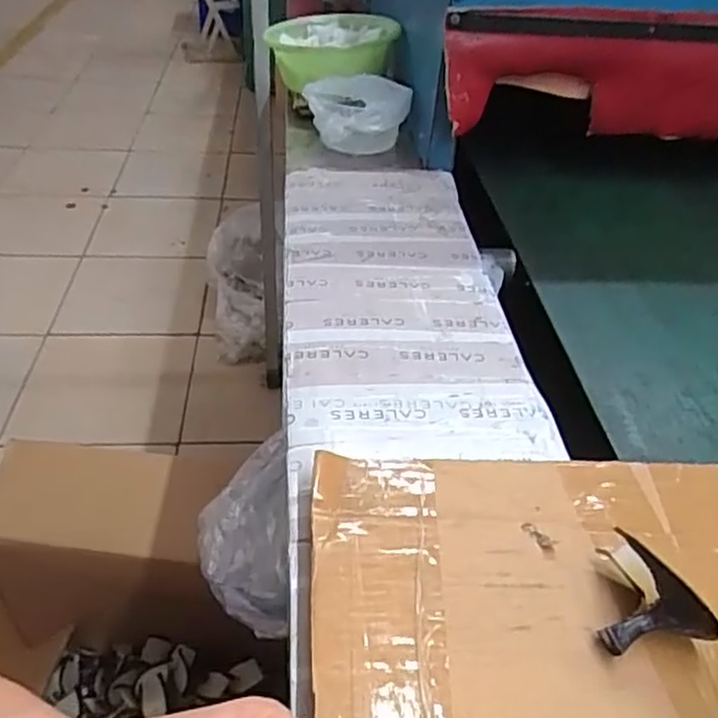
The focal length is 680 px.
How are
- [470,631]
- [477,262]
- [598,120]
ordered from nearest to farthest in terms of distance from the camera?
[470,631] < [477,262] < [598,120]

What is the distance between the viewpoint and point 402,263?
0.669 meters

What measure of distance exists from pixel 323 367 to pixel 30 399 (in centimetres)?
154.3

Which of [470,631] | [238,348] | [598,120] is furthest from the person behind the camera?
[238,348]

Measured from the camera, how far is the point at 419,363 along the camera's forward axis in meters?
0.548

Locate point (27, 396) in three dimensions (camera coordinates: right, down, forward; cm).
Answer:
(-89.3, 10.0, 183.4)

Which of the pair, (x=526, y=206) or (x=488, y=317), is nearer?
(x=488, y=317)

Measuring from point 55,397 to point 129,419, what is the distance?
218 mm

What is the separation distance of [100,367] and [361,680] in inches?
67.33

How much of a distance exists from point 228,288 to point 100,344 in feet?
1.307

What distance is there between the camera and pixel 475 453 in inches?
18.55

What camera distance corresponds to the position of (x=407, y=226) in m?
0.728

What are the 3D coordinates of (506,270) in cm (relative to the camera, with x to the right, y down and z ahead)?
(15.9, -9.5, 73.4)

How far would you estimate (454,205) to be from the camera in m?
0.765

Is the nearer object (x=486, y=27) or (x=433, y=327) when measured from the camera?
(x=433, y=327)

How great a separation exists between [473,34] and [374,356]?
1.371 feet

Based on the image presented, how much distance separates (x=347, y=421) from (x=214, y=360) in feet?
4.783

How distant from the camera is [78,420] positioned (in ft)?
5.924

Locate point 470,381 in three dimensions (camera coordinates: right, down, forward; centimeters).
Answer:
(8.8, 1.8, 53.7)

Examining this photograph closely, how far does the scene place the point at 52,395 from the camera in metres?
1.838

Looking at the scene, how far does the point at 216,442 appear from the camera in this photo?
1684 mm

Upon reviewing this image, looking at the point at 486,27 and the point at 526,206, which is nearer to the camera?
the point at 486,27

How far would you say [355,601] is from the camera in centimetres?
36.2
